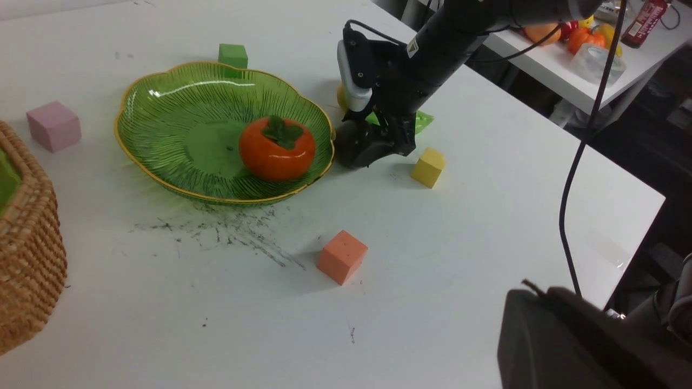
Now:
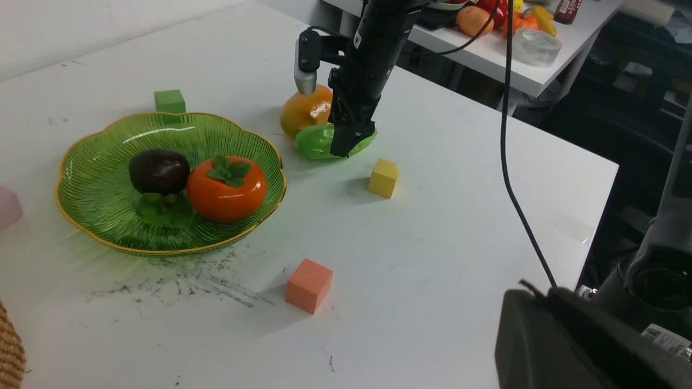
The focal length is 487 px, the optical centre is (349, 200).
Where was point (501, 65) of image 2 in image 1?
[561, 76]
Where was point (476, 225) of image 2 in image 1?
[512, 230]
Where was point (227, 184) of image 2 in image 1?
[279, 144]
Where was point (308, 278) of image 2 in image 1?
[344, 249]
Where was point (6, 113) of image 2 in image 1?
[76, 39]
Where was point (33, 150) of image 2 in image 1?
[98, 79]
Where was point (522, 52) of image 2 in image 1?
[584, 67]
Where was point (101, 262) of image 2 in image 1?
[149, 197]
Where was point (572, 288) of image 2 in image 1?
[599, 308]
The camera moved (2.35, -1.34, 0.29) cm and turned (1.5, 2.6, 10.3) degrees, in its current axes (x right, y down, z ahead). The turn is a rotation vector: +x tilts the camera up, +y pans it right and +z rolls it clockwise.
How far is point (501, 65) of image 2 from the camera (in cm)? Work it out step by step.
Same point in image 1: (561, 76)
Lens distortion: small
With the camera's turn undone = (561, 76) rotated by (-1.5, -2.6, -10.3) degrees = (510, 58)
Parallax in x = 510 − 501 = 9 px, too small to triangulate
Estimated depth ≈ 113.5 cm
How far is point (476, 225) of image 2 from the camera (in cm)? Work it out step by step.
Same point in image 1: (512, 230)
Lens distortion: small
With the camera's turn undone = (512, 230) rotated by (-1.5, -2.6, -10.3) degrees = (492, 215)
Parallax in x = 492 − 476 = 16 px
Pixels from centre = 492 − 349 = 143 px
Depth = (focal length × move right − pixels from centre × move ahead) ÷ parallax = (487 × 2.35 − 143 × 0.29) ÷ 16 = (1144.45 − 41.47) ÷ 16 = 1102.98 ÷ 16 = 68.9 cm
